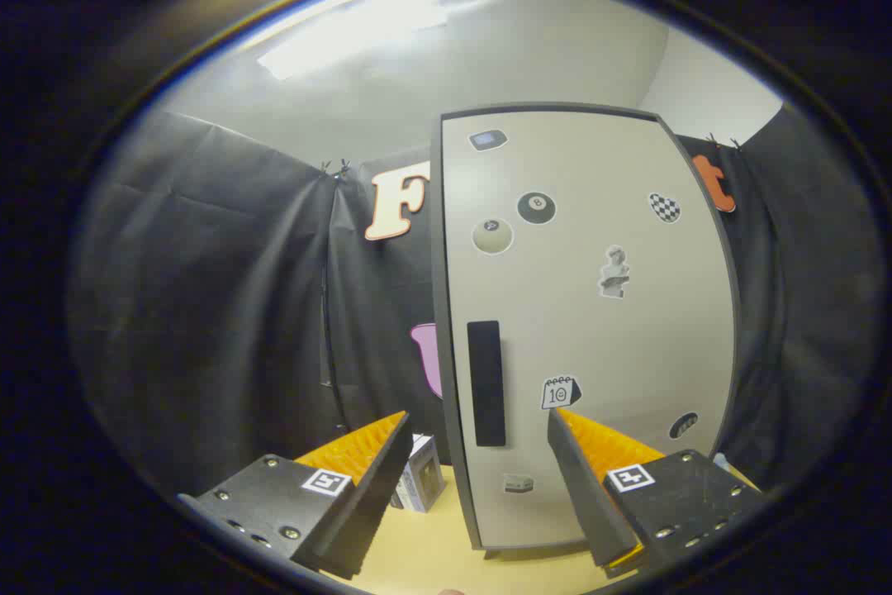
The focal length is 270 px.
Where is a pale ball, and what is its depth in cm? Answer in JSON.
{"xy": [492, 235], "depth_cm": 29.4}
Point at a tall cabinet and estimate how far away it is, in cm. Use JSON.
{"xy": [585, 330], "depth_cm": 26.8}
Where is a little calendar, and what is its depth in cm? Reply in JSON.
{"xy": [559, 393], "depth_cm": 26.6}
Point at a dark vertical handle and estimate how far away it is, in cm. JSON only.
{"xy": [486, 383], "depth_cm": 27.1}
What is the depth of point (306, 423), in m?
0.80
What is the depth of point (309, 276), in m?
0.89
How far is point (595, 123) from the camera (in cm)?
28.7
